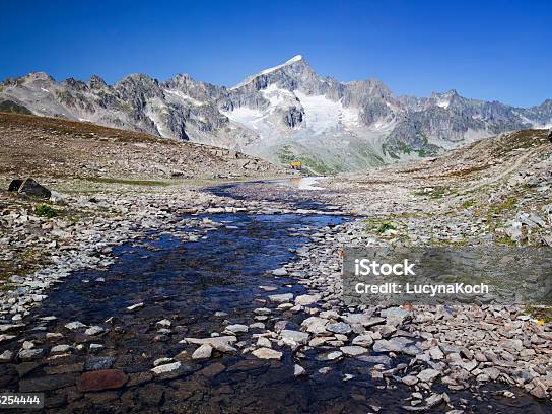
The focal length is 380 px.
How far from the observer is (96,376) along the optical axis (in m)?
7.50

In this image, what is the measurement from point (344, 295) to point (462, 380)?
5.01 metres

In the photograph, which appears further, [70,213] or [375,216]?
[375,216]

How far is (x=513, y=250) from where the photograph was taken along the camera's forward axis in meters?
14.0

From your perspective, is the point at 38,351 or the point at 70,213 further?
the point at 70,213

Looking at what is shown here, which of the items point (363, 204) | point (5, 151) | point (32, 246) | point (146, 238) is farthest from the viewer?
point (5, 151)

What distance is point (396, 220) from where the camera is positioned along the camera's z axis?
24123mm

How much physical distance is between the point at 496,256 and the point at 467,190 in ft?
68.9

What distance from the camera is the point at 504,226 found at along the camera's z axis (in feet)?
53.7

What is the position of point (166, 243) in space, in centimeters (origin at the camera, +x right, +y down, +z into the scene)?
(-555, 184, 1950)

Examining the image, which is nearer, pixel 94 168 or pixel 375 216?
pixel 375 216

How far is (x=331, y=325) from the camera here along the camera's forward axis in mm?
9851

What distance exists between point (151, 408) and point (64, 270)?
9.01 m

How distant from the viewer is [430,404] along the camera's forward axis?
6736 mm

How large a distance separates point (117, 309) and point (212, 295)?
2.81 metres

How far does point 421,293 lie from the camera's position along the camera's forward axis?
12021 mm

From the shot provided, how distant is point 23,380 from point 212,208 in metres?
26.4

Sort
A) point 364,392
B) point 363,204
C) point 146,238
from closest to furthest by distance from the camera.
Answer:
point 364,392 < point 146,238 < point 363,204

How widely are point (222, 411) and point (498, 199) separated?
67.1ft

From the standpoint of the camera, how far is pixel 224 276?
47.2 feet

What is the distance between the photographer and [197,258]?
55.6 feet

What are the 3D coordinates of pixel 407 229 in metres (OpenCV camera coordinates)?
(7.10, 1.24, 20.27)

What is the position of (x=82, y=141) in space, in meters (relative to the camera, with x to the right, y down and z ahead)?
(-38.63, -13.08, 77.07)
